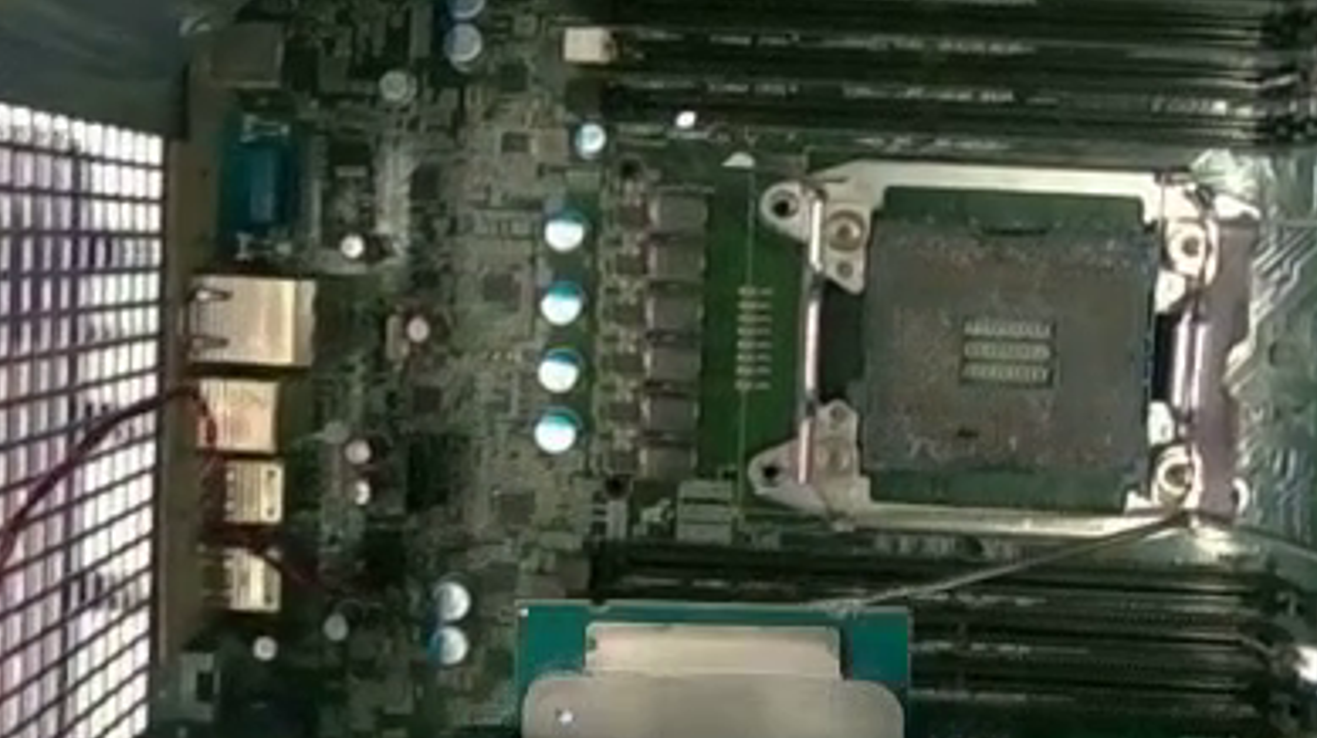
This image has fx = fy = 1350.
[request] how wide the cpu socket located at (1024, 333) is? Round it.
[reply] Approx. 9 cm.
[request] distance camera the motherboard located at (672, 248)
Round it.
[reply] Approx. 28 cm.
